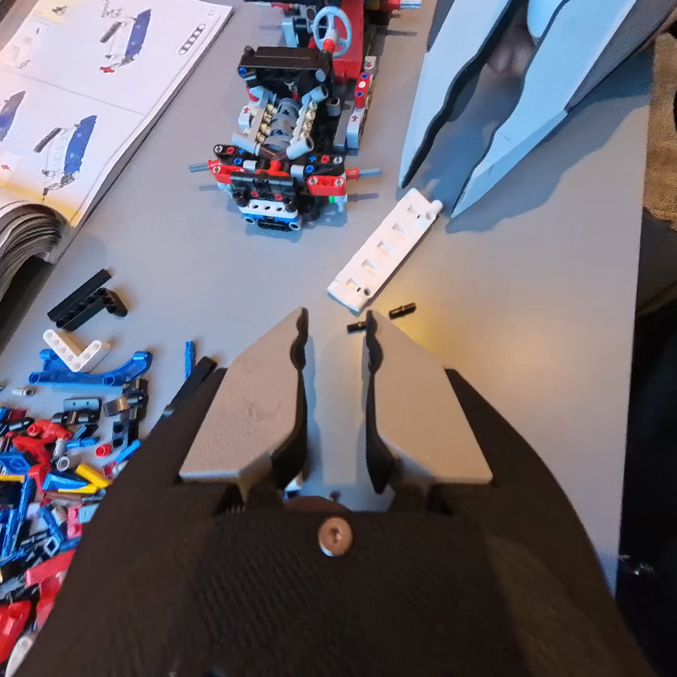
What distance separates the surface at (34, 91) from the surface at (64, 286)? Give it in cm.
19.7 centimetres
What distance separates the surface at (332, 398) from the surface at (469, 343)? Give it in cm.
8.8 centimetres
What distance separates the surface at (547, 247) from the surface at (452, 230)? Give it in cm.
5.8 centimetres
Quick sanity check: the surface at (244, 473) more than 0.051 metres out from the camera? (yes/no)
yes
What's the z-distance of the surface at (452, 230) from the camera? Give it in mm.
187 millimetres
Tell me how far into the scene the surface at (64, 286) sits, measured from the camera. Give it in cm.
20.2 centimetres
